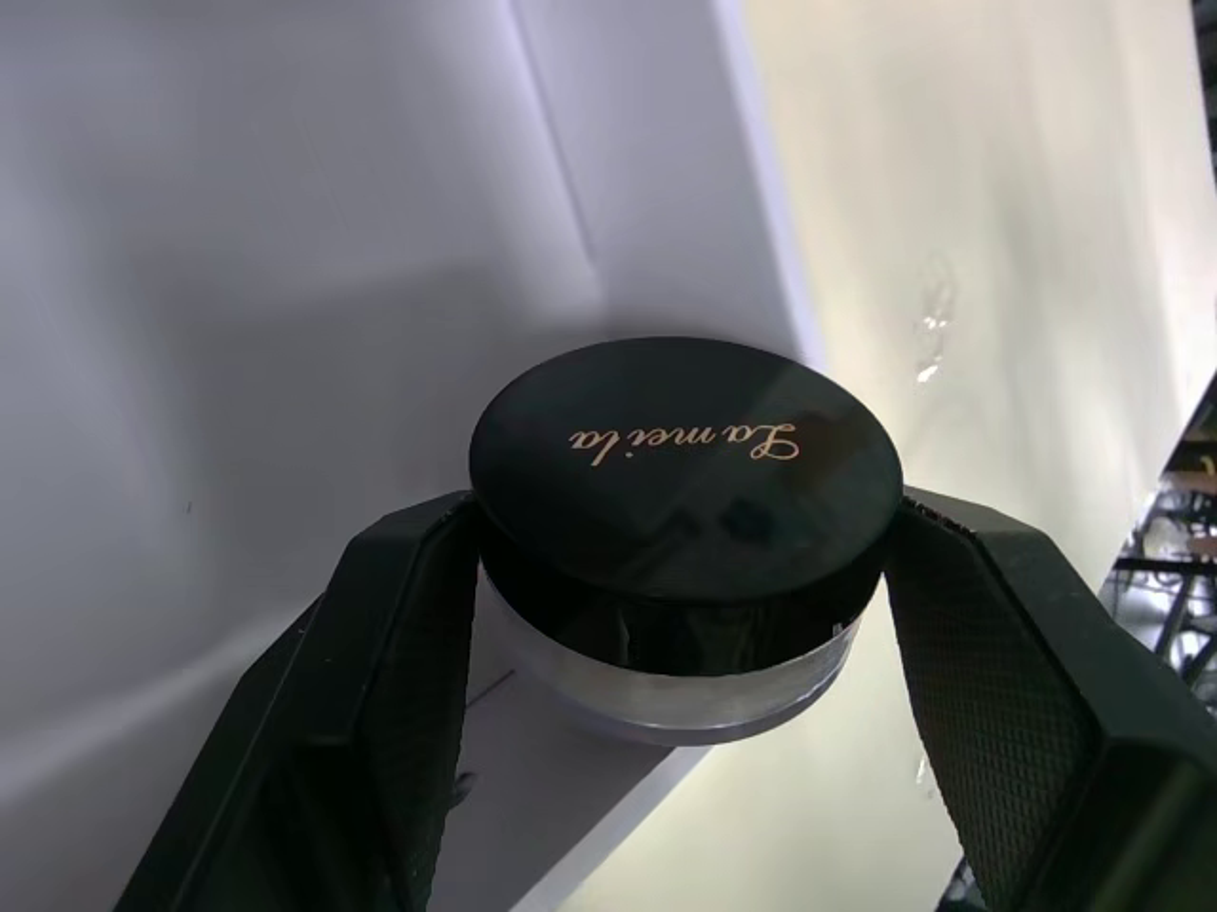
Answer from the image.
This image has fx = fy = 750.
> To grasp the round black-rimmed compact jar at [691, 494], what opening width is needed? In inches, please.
1.8 in
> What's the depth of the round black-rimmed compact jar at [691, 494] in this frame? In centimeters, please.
8.3 cm
